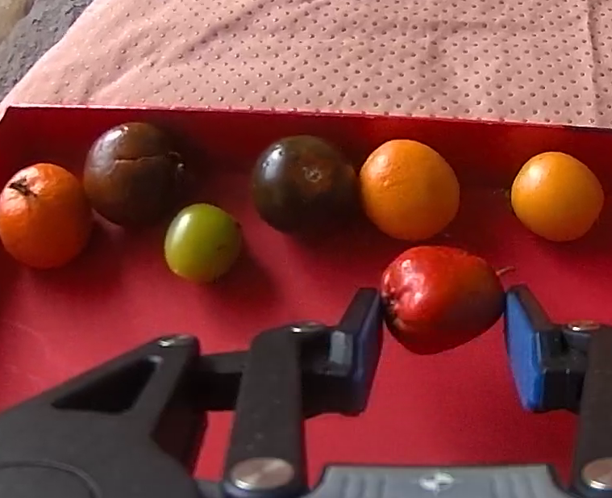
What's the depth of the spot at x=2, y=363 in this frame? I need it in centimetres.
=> approx. 21.0 cm
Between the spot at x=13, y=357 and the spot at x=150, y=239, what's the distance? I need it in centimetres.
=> approx. 7.4 cm
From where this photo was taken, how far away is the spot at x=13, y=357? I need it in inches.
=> approx. 8.3 in
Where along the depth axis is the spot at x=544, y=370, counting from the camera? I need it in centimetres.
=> approx. 9.7 cm
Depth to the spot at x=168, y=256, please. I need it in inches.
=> approx. 8.1 in
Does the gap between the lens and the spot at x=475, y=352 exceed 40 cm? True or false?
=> false
